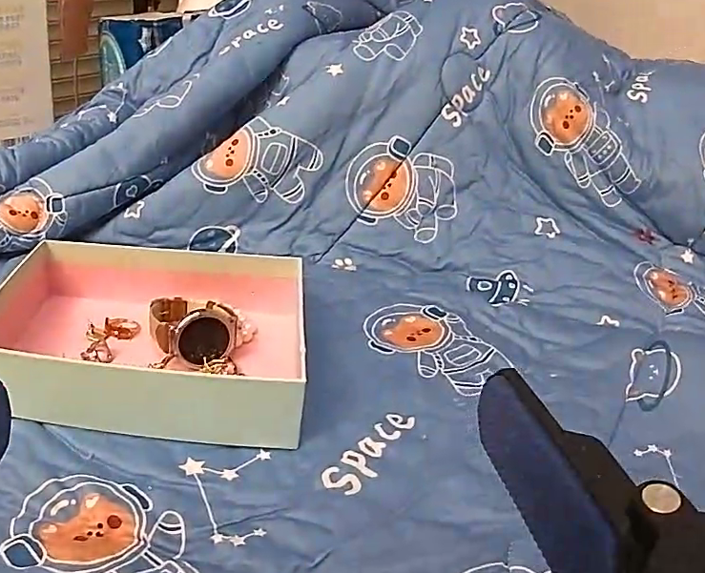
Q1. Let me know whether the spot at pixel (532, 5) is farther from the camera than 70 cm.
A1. no

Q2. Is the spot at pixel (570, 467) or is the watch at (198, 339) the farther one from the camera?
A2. the watch at (198, 339)

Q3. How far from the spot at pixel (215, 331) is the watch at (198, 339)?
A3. 1.2 cm

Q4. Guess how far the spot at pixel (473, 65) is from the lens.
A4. 53.0 cm

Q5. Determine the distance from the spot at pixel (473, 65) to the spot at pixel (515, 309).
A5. 23.7 cm

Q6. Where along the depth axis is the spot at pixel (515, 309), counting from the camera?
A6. 46.8 cm

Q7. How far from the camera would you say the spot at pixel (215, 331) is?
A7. 36.7 cm

